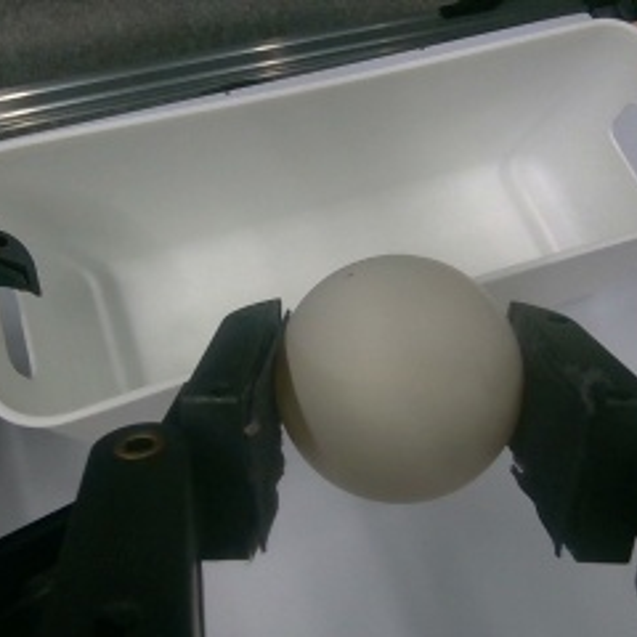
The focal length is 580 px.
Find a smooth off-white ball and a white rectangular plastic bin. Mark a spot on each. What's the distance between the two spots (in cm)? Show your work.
Smooth off-white ball: pixel (402, 372), depth ≈ 8.5 cm
White rectangular plastic bin: pixel (513, 155), depth ≈ 31.6 cm
Difference across the image ≈ 13.1 cm
Depth difference = 31.6 - 8.5 = 23.1 cm
Straight-line distance = √(difference across the image² + depth difference²) = √(13.1² + 23.1²) = 26.6 cm
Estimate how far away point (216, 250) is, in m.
0.287
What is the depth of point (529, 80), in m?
0.261
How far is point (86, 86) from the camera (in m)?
1.121
